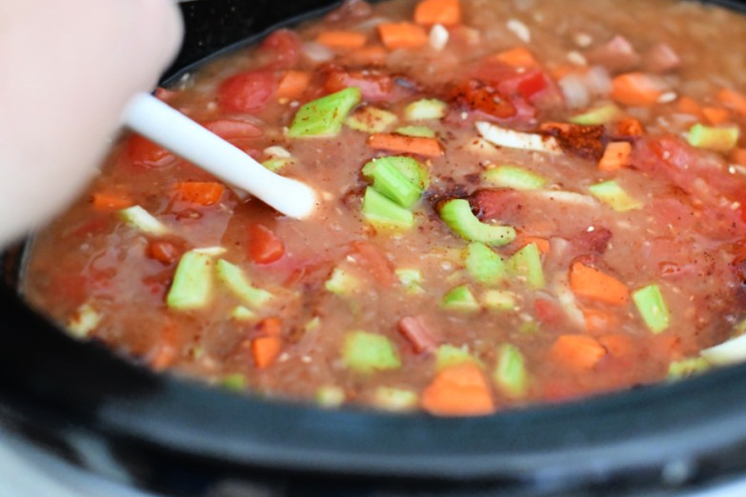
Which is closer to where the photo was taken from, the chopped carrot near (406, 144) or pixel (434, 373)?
pixel (434, 373)
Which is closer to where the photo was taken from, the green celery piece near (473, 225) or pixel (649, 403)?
pixel (649, 403)
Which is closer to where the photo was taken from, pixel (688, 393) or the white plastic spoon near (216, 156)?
pixel (688, 393)
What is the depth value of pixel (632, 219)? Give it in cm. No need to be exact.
49 cm
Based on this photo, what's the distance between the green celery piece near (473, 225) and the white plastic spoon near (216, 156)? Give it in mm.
81 mm
